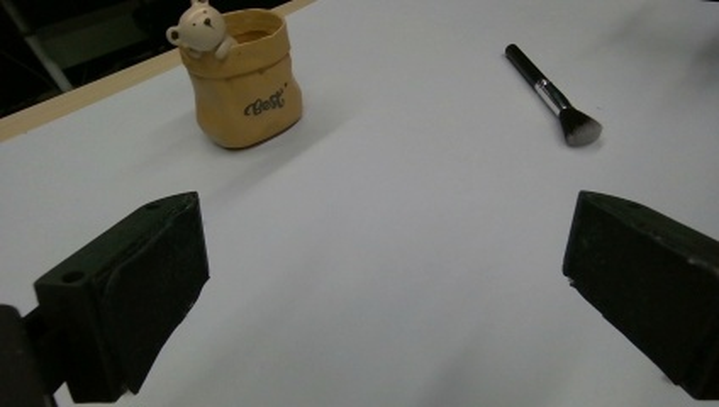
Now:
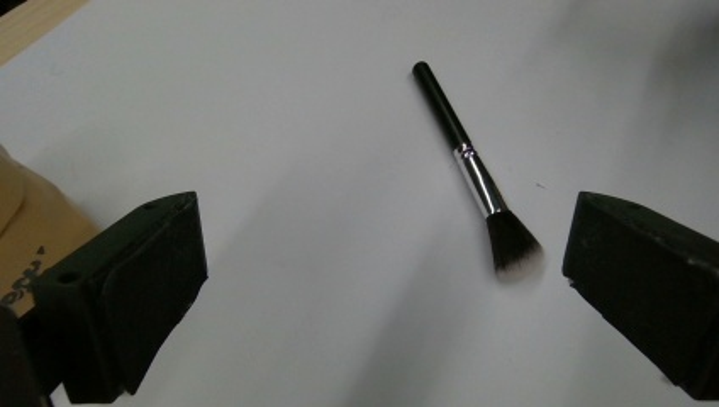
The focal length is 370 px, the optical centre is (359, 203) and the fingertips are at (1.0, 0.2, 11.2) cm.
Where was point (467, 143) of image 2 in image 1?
[545, 79]
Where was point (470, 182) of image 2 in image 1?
[546, 99]
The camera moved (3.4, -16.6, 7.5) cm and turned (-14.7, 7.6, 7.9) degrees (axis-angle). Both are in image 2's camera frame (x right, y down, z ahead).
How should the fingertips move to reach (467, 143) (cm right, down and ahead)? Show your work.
Same point in image 1: (545, 79)
Lens distortion: small
With the camera's turn undone = (545, 79) rotated by (14.7, -7.6, -7.9) degrees = (481, -53)
Shift in y = -53 - 143 = -196 px
Pixels from centre = -53 - 203 = -256 px
Depth = (focal length * move down - pixels from centre * move ahead) / shift = (370 * (-16.6) - (-256) * 7.5) / (-196) = (-6142 - (-1920)) / (-196) = -4222 / (-196) = 21.5 cm
Right of the camera = (x - centre x) * depth / focal length = (467 - 359) * 21.5 / 370 = 6.3 cm
Down from the camera = (y - centre y) * depth / focal length = (143 - 203) * 21.5 / 370 = -3.5 cm
Offset = (right, down, depth) - fingertips = (6.3, -3.5, 21.5) - (1.0, 0.2, 11.2) = (5.3, -3.7, 10.3) cm
Is that point where the fingertips would close? no
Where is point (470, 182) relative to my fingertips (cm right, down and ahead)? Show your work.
Same point in image 1: (546, 99)
Lens distortion: small
With the camera's turn undone = (546, 99) rotated by (14.7, -7.6, -7.9) degrees = (483, -28)
Shift in y = -28 - 182 = -210 px
Pixels from centre = -28 - 203 = -231 px
Depth = (focal length * move down - pixels from centre * move ahead) / shift = (370 * (-16.6) - (-231) * 7.5) / (-210) = (-6142 - (-1732.5)) / (-210) = -4409.5 / (-210) = 21.0 cm
Right of the camera = (x - centre x) * depth / focal length = (470 - 359) * 21.0 / 370 = 6.3 cm
Down from the camera = (y - centre y) * depth / focal length = (182 - 203) * 21.0 / 370 = -1.2 cm
Offset = (right, down, depth) - fingertips = (6.3, -1.2, 21.0) - (1.0, 0.2, 11.2) = (5.3, -1.4, 9.8) cm
Is that point where the fingertips would close? no
